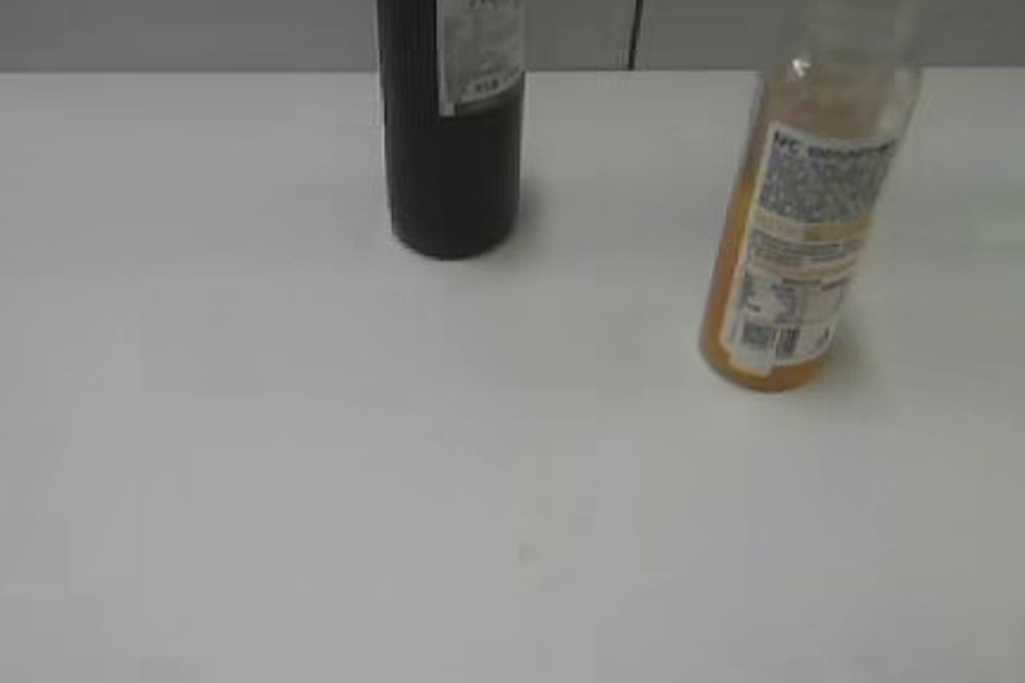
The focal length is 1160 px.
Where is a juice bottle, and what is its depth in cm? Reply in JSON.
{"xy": [836, 105], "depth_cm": 36.5}
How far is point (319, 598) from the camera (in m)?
0.41
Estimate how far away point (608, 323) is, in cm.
49.4
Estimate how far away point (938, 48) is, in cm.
60.1
